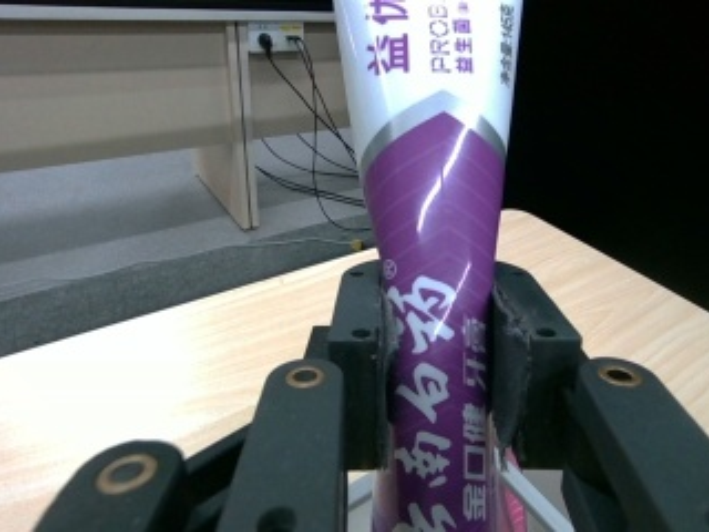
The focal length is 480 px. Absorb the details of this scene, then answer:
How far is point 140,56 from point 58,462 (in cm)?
130.6

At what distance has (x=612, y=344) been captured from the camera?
36.6cm

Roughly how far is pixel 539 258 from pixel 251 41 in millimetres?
1255

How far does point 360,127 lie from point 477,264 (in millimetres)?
36

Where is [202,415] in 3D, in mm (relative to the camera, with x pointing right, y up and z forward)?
(-91, -91, 299)

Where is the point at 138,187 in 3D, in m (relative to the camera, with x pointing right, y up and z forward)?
(-0.862, 0.316, 2.007)

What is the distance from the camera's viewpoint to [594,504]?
0.212 feet

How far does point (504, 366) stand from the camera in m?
0.083

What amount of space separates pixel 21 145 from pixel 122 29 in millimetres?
391

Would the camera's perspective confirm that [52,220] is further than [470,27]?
Yes

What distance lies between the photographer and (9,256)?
156.5cm

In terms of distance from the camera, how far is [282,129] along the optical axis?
163.9cm

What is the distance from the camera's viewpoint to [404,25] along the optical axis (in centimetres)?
8.9

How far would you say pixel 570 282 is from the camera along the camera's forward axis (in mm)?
436

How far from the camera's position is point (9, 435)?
0.927 feet

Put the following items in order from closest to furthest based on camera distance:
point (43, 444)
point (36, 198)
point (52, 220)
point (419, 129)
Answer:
point (419, 129) < point (43, 444) < point (52, 220) < point (36, 198)

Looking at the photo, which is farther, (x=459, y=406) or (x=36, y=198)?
(x=36, y=198)

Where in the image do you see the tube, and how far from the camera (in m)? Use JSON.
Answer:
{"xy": [435, 244], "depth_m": 0.089}
